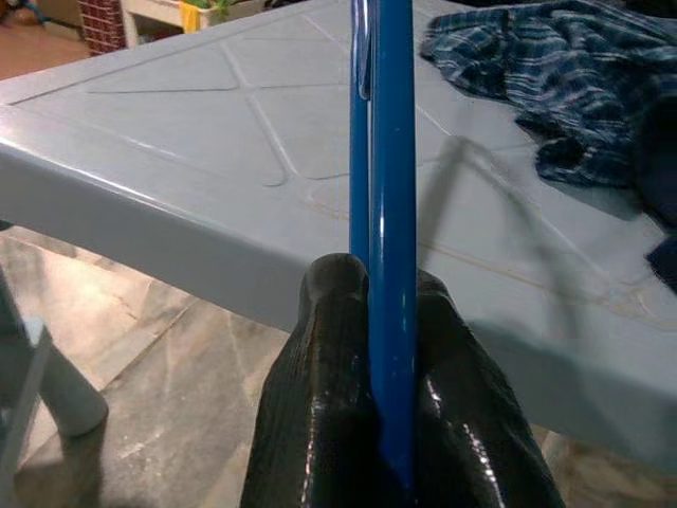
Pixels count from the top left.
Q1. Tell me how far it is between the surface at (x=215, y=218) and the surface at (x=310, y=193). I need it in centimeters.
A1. 4.7 centimeters

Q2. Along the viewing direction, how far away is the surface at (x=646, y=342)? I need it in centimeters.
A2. 16.5 centimeters

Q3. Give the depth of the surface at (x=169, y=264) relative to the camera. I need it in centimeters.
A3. 17.6 centimeters

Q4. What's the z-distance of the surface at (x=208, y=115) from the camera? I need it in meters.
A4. 0.235 meters

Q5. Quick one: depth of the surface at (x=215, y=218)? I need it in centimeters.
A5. 16.7 centimeters

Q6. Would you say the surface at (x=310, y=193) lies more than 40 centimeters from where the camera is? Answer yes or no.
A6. no

